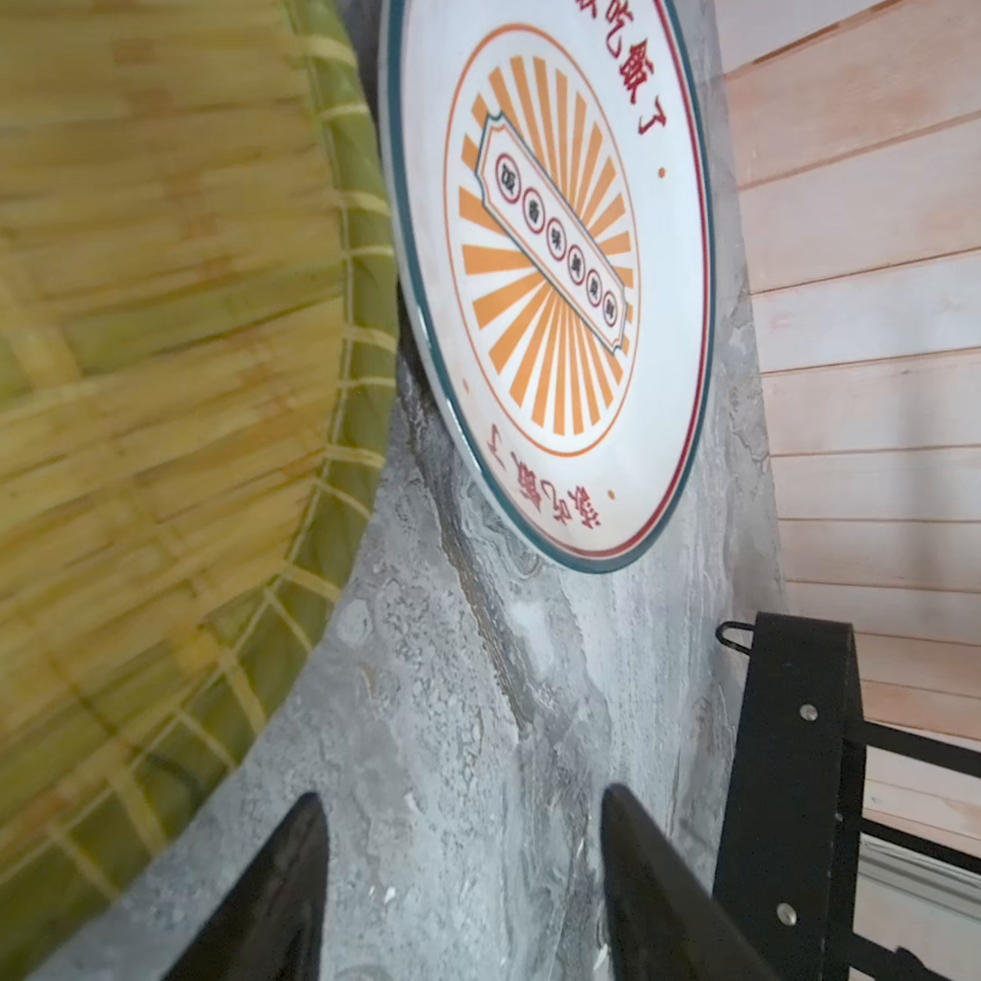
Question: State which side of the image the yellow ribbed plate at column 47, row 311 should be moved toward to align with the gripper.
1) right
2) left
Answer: 1

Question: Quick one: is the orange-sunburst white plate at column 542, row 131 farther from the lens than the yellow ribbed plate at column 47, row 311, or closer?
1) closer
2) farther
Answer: 2

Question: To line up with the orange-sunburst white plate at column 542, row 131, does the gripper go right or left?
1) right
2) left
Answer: 1

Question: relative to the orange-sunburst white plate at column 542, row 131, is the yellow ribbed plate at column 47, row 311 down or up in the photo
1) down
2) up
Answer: 1

